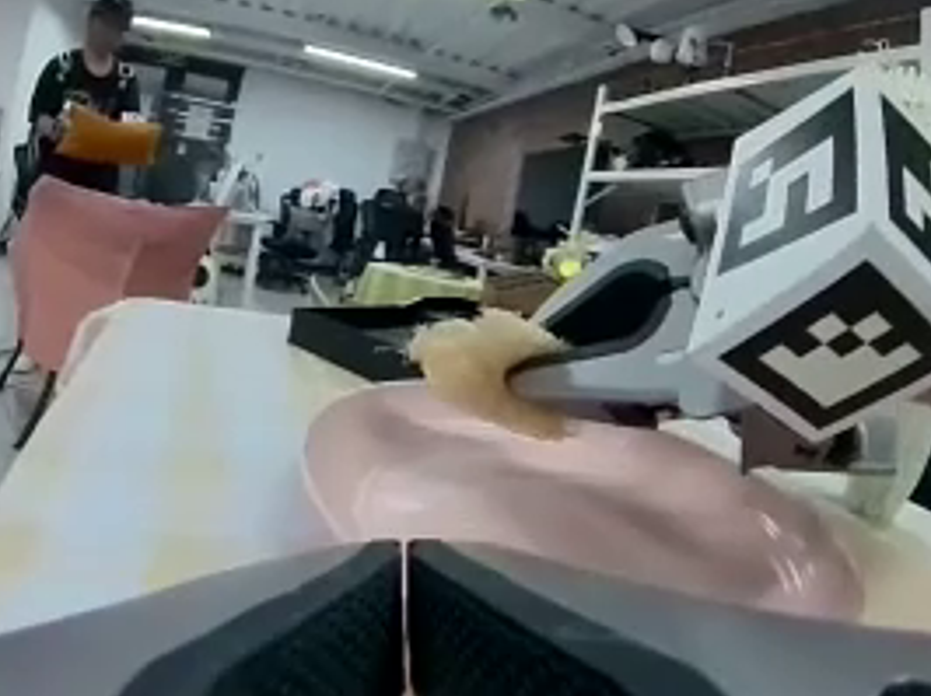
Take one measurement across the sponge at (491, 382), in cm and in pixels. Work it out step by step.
True size ~ 5.6 cm
Edges: (478, 418), (517, 317)
Apparent size = sqrt((517 - 478)**2 + (418 - 317)**2) = 108 px
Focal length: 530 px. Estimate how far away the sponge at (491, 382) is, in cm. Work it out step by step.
Depth = focal length * true size / apparent size = 530 * 5.6 / 108 = 27.5 cm
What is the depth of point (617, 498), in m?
0.271
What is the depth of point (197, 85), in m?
5.140
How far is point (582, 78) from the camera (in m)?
4.299
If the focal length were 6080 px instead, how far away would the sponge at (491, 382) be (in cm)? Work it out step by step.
Depth = focal length * true size / apparent size = 6080 * 5.6 / 108 = 315.3 cm
